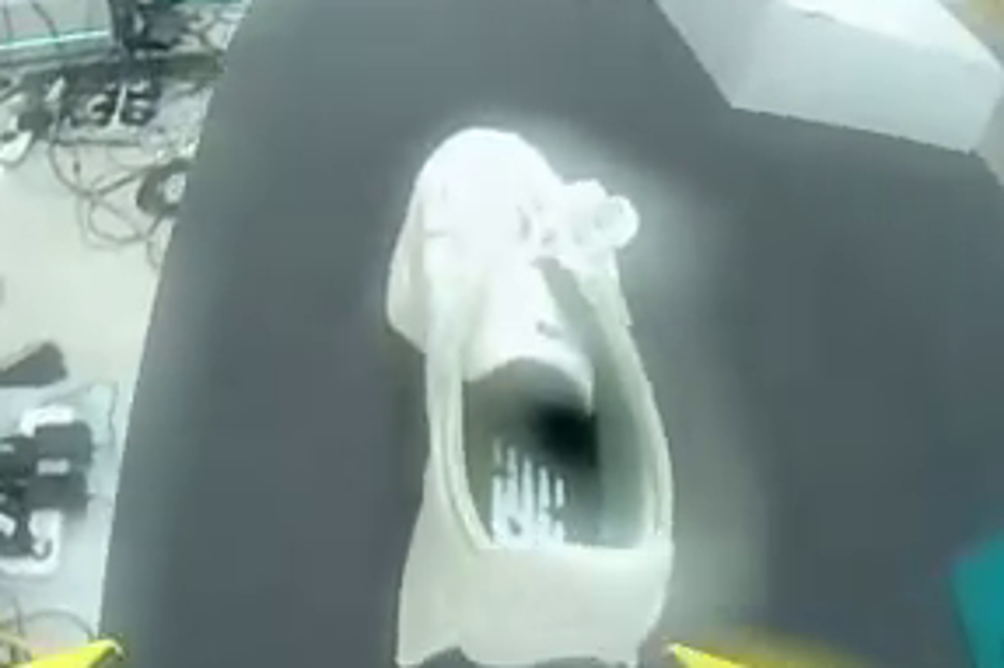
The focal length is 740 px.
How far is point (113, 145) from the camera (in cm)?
165.1
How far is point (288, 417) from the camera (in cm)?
33.2
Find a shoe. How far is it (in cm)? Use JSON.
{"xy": [543, 522], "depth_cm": 26.2}
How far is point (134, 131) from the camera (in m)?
1.68
